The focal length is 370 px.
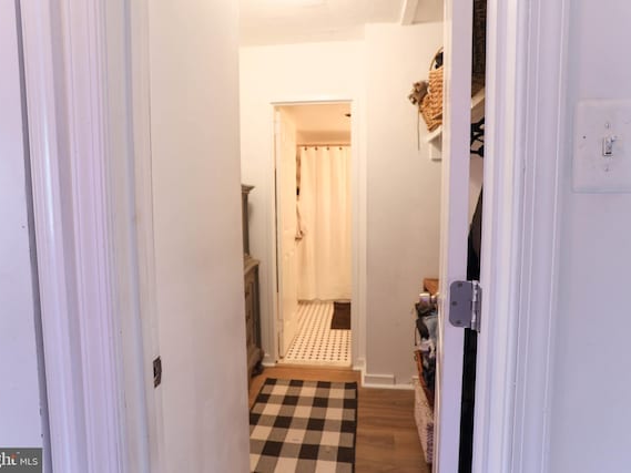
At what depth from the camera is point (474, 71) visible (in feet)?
3.60

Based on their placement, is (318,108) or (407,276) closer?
(407,276)

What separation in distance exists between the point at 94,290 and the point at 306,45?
8.42ft

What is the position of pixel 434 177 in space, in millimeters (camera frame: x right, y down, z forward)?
(801, -396, 2483)

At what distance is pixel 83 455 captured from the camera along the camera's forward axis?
637 millimetres

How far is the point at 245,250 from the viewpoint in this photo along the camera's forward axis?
2.90 m

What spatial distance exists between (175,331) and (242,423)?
755mm

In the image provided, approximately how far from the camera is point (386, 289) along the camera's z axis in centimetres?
260

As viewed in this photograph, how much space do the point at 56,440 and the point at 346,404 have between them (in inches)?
80.1

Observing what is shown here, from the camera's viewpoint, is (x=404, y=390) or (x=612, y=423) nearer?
(x=612, y=423)

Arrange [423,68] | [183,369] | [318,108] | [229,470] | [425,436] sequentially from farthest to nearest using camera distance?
[318,108] → [423,68] → [425,436] → [229,470] → [183,369]

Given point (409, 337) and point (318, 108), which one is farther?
point (318, 108)

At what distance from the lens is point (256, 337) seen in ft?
9.64

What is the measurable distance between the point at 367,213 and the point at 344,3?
127 centimetres

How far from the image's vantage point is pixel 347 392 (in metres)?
2.56

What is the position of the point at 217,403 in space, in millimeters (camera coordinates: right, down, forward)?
(-321, 552, 1226)

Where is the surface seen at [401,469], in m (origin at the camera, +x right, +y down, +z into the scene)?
(0.43, 1.16, 1.84)

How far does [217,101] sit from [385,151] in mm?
1489

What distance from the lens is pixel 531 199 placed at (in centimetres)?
55

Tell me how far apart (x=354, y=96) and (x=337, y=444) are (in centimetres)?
226

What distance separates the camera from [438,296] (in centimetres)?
99

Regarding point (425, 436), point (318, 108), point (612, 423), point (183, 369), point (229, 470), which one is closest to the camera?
point (612, 423)

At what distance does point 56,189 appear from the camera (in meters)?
0.59
